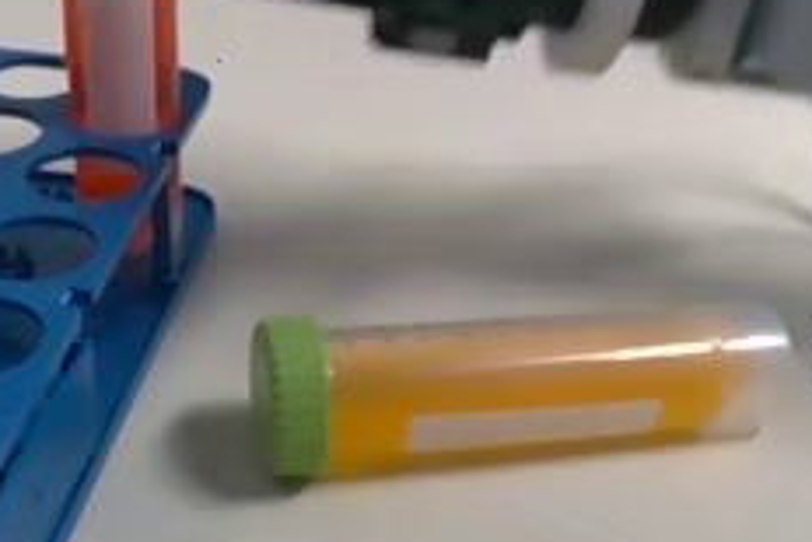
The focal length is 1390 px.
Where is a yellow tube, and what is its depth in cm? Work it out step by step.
Position in the image: (351, 403)
Edges: (257, 399), (761, 387)
Apparent size = √((761 - 257)² + (399 - 387)²) = 504 px
Real size ≈ 10.9 cm
Distance = focal length · real size / apparent size = 1390 · 10.9 / 504 = 30.1 cm
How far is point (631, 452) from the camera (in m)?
0.30
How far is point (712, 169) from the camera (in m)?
0.41
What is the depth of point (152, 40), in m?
0.33
